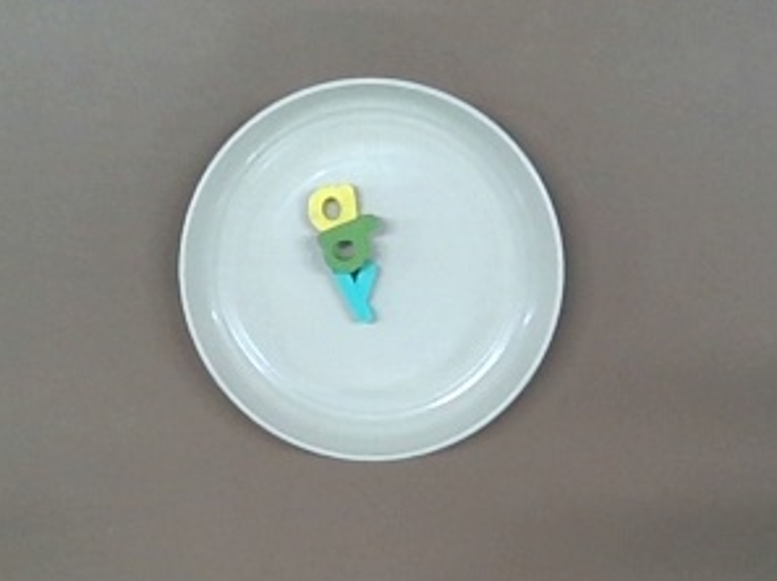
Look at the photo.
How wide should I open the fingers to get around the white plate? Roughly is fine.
20 centimeters
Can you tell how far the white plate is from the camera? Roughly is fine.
54 centimeters
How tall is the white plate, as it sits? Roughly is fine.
2 centimeters
